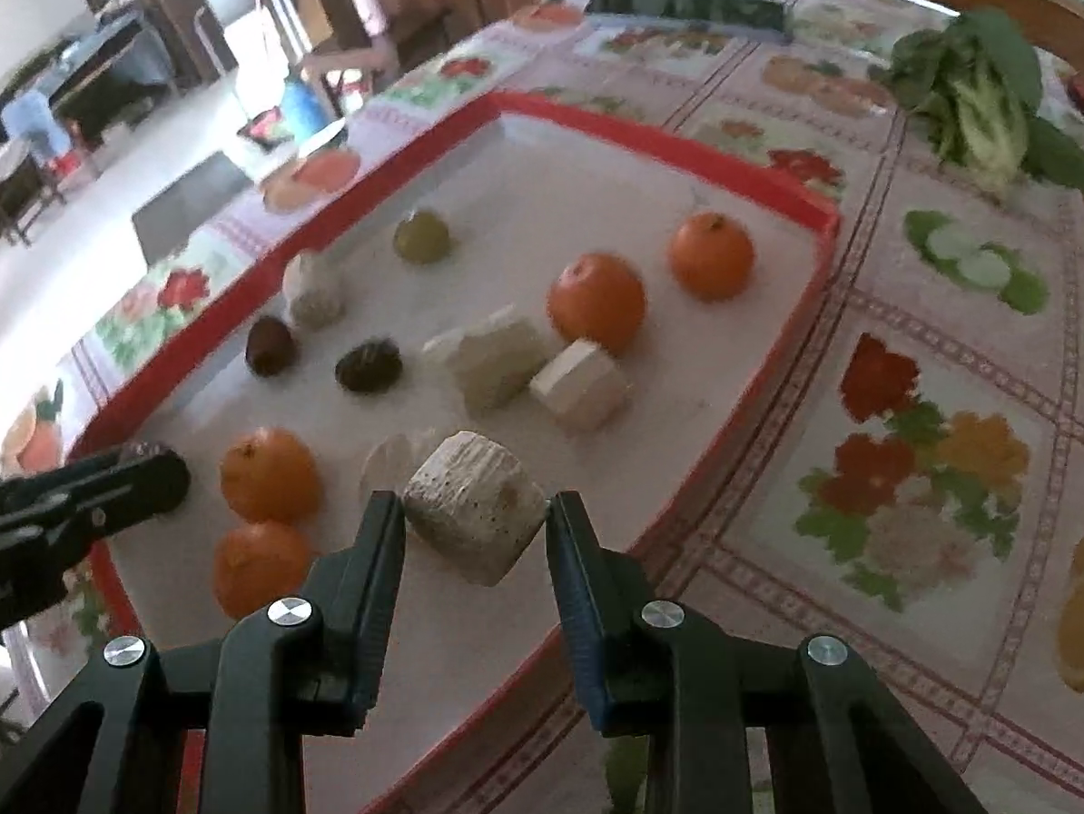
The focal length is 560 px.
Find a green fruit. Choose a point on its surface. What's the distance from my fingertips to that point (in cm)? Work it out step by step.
Where the fingertips would meet: pixel (472, 517), depth ≈ 12.9 cm
Green fruit: pixel (423, 237), depth ≈ 24.3 cm
Forward = object depth - fingertip depth = 24.3 - 12.9 = 11.4 cm
Right of the fingertips ≈ -2.1 cm
Down from the fingertips ≈ -9.2 cm
Total distance = √(forward² + right² + down²) = √(11.4² + (-2.1)² + (-9.2)²) = 14.8 cm
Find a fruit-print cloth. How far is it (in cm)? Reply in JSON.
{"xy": [927, 467], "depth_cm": 14.0}
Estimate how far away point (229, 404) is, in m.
0.23
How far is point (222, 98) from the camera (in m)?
2.72
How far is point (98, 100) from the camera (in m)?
2.88
